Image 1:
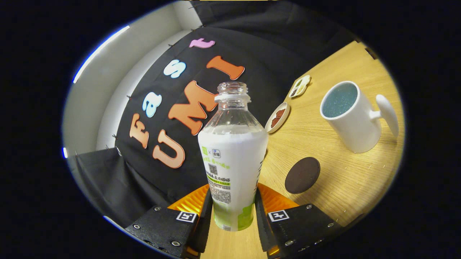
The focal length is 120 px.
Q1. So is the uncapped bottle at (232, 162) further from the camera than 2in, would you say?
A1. yes

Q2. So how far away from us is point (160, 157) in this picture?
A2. 31in

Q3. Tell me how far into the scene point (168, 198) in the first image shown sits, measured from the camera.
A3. 29in

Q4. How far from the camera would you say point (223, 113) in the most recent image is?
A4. 4in

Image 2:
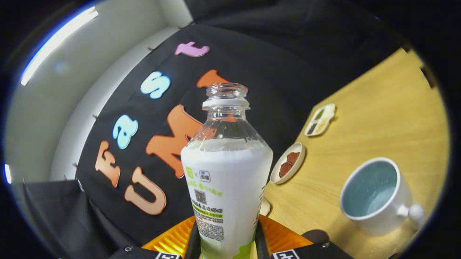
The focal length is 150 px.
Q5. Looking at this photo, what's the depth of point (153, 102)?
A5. 33in

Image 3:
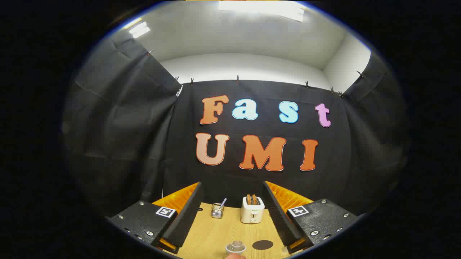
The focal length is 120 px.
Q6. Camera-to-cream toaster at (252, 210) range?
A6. 19in

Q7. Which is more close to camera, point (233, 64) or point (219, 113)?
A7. point (219, 113)

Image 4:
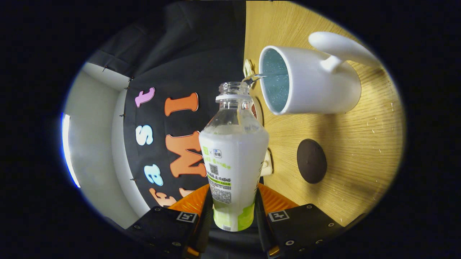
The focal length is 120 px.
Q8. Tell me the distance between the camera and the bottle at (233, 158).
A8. 3in

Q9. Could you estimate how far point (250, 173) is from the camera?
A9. 4in

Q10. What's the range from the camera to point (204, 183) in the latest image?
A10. 28in

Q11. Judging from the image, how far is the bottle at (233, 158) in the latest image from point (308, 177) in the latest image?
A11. 8in

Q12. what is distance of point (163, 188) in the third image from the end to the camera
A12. 27in

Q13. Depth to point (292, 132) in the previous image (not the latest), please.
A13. 34in

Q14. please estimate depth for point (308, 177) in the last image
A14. 7in

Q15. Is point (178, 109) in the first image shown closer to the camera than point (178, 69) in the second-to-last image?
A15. yes

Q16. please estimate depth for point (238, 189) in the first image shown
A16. 4in

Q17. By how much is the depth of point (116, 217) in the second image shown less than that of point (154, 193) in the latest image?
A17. 5in

